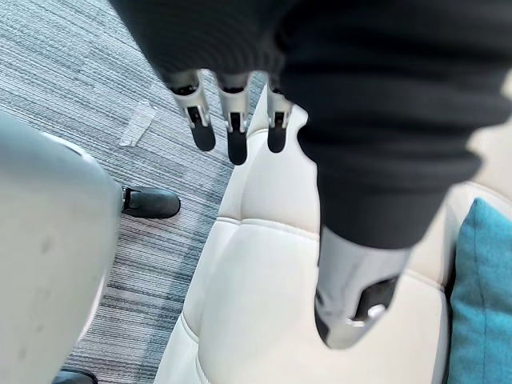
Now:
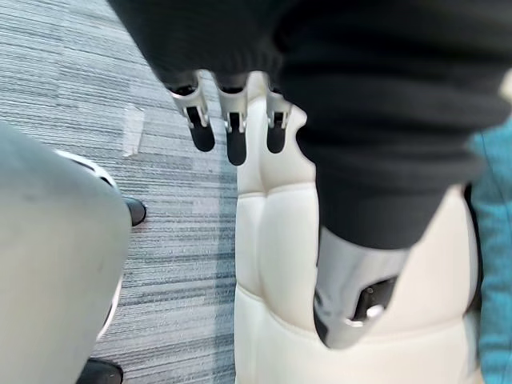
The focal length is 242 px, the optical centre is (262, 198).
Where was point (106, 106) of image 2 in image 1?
[121, 95]
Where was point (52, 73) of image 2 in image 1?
[82, 50]
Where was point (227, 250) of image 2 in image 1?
[188, 271]
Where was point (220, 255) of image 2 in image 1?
[179, 274]
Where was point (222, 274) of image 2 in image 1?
[173, 296]
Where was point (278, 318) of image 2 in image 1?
[202, 368]
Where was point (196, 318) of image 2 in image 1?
[128, 336]
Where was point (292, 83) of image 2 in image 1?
on the gripper
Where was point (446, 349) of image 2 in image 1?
out of view
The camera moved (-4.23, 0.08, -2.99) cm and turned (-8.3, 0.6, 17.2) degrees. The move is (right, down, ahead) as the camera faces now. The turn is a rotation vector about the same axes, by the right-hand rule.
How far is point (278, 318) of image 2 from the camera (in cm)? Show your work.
Match in image 1: (202, 368)
Lens distortion: small
Corrected for the turn = (202, 368) rotated by (8.3, -0.6, -17.2) degrees = (248, 330)
Disparity in x = 248 - 278 = -30 px
Pixels from centre = 248 - 262 = -14 px
Depth = (focal length · move right - pixels from centre · move ahead) / disparity = (242 · (-4.23) - (-14) · (-2.99)) / (-30) = (-1023.66 - 41.86) / (-30) = -1065.52 / (-30) = 35.5 cm
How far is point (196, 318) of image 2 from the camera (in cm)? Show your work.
Match in image 1: (128, 336)
Lens distortion: small
Corrected for the turn = (128, 336) rotated by (8.3, -0.6, -17.2) degrees = (174, 324)
Disparity in x = 174 - 196 = -22 px
Pixels from centre = 174 - 262 = -88 px
Depth = (focal length · move right - pixels from centre · move ahead) / disparity = (242 · (-4.23) - (-88) · (-2.99)) / (-22) = (-1023.66 - 263.12) / (-22) = -1286.78 / (-22) = 58.5 cm
